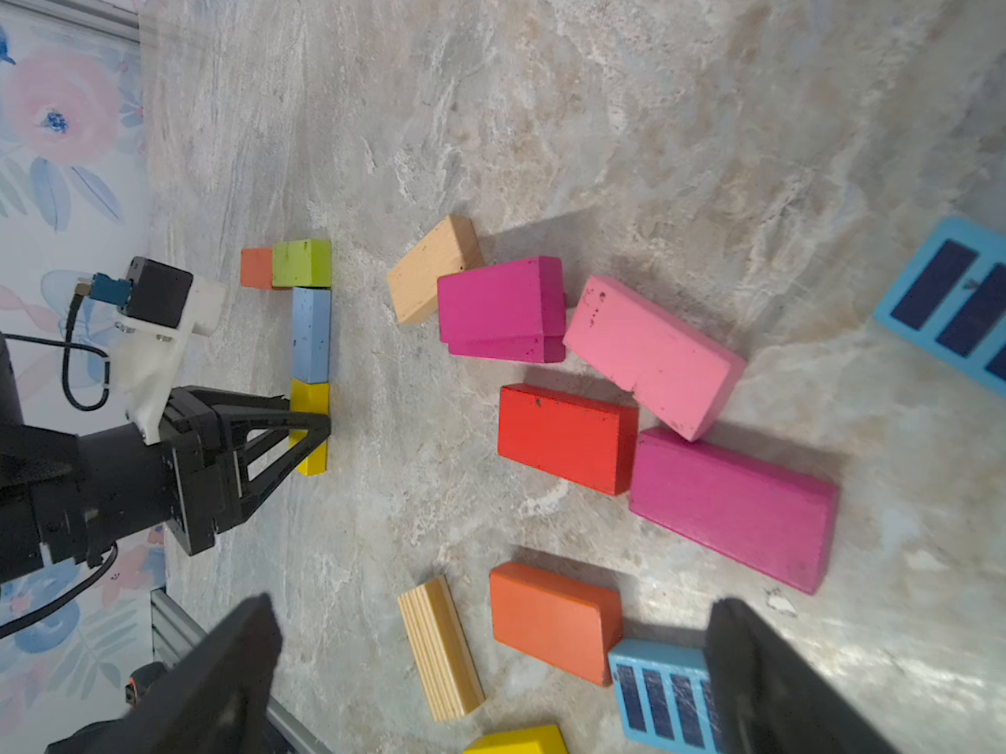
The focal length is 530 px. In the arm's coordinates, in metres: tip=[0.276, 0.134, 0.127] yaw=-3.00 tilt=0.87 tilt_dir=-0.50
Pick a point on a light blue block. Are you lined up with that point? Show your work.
Light blue block: at (310, 300)
Spot straight below the gripper: (728, 501)
Gap right in the image ~ -0.276 m
Gap up in the image ~ 0.070 m
Image right, in the arm's axes = (cos(yaw), sin(yaw)) = (cos(-3.00), sin(-3.00)) = (-0.990, -0.141)
Image up, in the arm's axes = (-sin(yaw), cos(yaw)) = (0.141, -0.990)
Move = gap right * image right + gap up * image up = -0.276 * (-0.990, -0.141) + 0.070 * (0.141, -0.990) = (0.283, -0.030) m
Target = tip + move = (0.276, 0.134) + (0.283, -0.030) = (0.559, 0.104) m
Distance to move = sqrt(0.283**2 + (-0.030)**2) = 0.285 m
Lined up (within 0.02 m)? 0.285 >= 0.02, so no
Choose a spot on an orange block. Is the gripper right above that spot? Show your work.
Orange block: at (558, 619)
Spot straight below the gripper: (728, 501)
Gap right in the image ~ -0.069 m
Gap up in the image ~ -0.060 m
Image right, in the arm's axes = (cos(yaw), sin(yaw)) = (cos(-3.00), sin(-3.00)) = (-0.990, -0.141)
Image up, in the arm's axes = (-sin(yaw), cos(yaw)) = (0.141, -0.990)
Move = gap right * image right + gap up * image up = -0.069 * (-0.990, -0.141) + (-0.060) * (0.141, -0.990) = (0.060, 0.069) m
Target = tip + move = (0.276, 0.134) + (0.060, 0.069) = (0.336, 0.203) m
Distance to move = sqrt(0.060**2 + 0.069**2) = 0.091 m
Lined up (within 0.02 m)? 0.091 >= 0.02, so no
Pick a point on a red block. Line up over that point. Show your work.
Red block: at (568, 435)
Spot straight below the gripper: (728, 501)
Gap right in the image ~ -0.063 m
Gap up in the image ~ 0.012 m
Image right, in the arm's axes = (cos(yaw), sin(yaw)) = (cos(-3.00), sin(-3.00)) = (-0.990, -0.141)
Image up, in the arm's axes = (-sin(yaw), cos(yaw)) = (0.141, -0.990)
Move = gap right * image right + gap up * image up = -0.063 * (-0.990, -0.141) + 0.012 * (0.141, -0.990) = (0.064, -0.003) m
Target = tip + move = (0.276, 0.134) + (0.064, -0.003) = (0.340, 0.131) m
Distance to move = sqrt(0.064**2 + (-0.003)**2) = 0.064 m
Lined up before moving (within 0.02 m)? 0.064 >= 0.02, so no
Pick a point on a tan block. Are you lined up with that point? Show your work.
Tan block: at (447, 251)
Spot straight below the gripper: (728, 501)
Gap right in the image ~ -0.134 m
Gap up in the image ~ 0.087 m
Image right, in the arm's axes = (cos(yaw), sin(yaw)) = (cos(-3.00), sin(-3.00)) = (-0.990, -0.141)
Image up, in the arm's axes = (-sin(yaw), cos(yaw)) = (0.141, -0.990)
Move = gap right * image right + gap up * image up = -0.134 * (-0.990, -0.141) + 0.087 * (0.141, -0.990) = (0.145, -0.067) m
Target = tip + move = (0.276, 0.134) + (0.145, -0.067) = (0.421, 0.067) m
Distance to move = sqrt(0.145**2 + (-0.067)**2) = 0.160 m
Lined up (within 0.02 m)? 0.160 >= 0.02, so no
